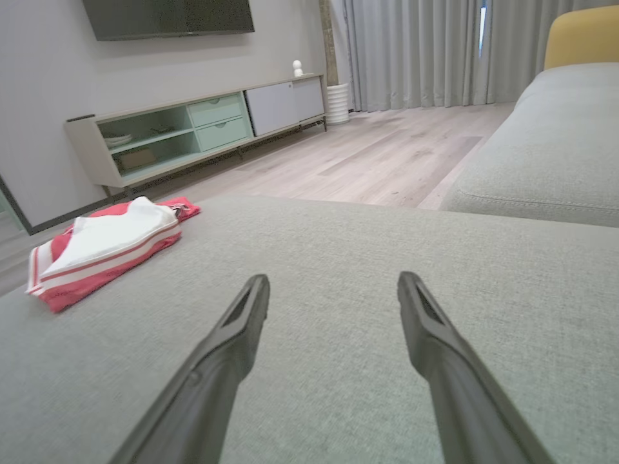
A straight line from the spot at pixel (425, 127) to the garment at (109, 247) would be 2.60 m long.
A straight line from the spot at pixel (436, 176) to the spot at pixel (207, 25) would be 1.91 m long.
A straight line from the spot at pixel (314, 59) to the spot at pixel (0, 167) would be 2.70 m long.
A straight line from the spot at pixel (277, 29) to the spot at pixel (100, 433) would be 3.30 m long.
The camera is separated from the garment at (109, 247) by 0.37 m.
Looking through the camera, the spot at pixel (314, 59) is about 3.32 m away.
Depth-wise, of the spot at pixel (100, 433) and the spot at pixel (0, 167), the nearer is the spot at pixel (100, 433).
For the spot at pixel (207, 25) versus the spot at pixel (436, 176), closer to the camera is the spot at pixel (436, 176).
